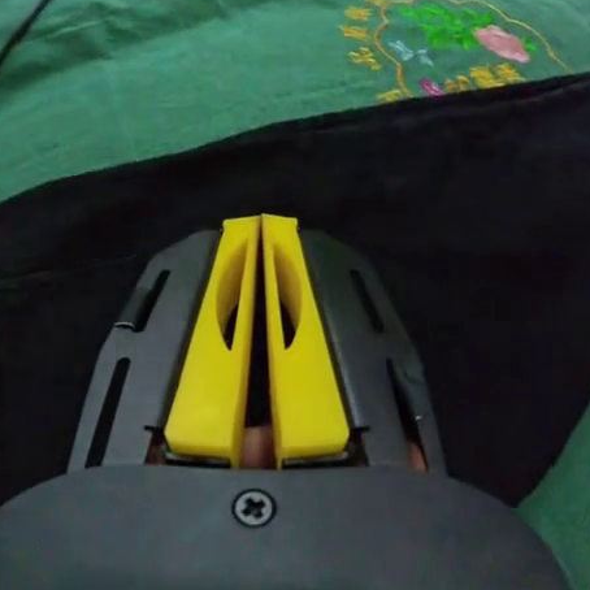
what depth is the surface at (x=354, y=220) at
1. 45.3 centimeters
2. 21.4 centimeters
2
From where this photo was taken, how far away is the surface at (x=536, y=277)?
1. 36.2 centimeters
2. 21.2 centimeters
2
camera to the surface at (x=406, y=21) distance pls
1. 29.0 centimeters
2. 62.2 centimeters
1
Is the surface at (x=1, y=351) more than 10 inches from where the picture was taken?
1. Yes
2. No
2
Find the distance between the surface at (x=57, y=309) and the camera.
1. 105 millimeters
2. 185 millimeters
2
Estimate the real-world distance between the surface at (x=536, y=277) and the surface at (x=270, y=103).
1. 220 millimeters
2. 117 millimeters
1
